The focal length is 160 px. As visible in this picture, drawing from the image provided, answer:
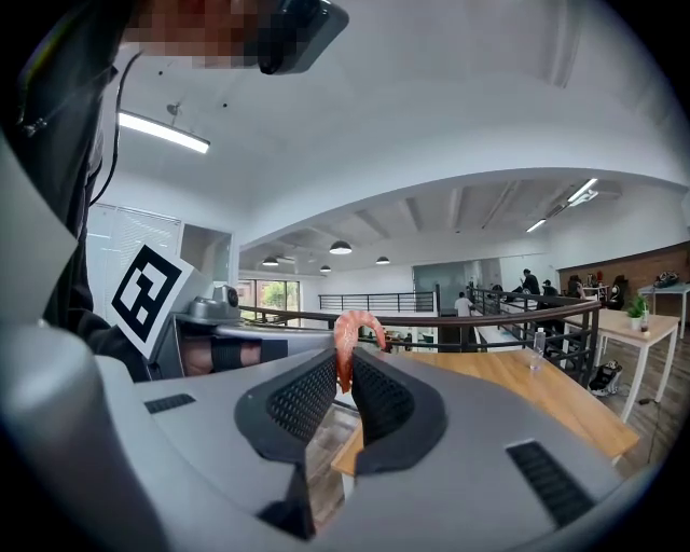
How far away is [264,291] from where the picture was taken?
6.422 m

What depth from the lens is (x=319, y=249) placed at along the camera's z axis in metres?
6.959

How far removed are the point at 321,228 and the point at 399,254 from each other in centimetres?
335.1

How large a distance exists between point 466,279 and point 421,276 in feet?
5.906

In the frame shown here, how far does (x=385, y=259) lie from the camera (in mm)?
5992

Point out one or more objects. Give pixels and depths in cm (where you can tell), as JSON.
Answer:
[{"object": "dark railing", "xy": [486, 318], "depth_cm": 96.2}, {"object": "wooden table", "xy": [539, 397]}, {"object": "pink curled shrimp", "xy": [350, 336]}]

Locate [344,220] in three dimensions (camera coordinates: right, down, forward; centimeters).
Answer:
(-2.9, -155.0, 487.5)

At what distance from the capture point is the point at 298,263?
6499 millimetres

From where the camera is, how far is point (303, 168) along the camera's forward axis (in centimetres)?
204.0

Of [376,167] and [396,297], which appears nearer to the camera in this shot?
[376,167]

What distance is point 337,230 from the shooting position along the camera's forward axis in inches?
218.03

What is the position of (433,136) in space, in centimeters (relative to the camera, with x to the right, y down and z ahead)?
(83.6, -127.2, 116.6)

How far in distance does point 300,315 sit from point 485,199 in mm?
5191

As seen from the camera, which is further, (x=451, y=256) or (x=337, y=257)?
(x=337, y=257)

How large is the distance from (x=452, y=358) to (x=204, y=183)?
390.9 centimetres

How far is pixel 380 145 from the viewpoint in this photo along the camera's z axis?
1.462 m

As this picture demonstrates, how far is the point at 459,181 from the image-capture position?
1.104m

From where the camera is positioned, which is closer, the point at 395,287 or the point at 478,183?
the point at 478,183
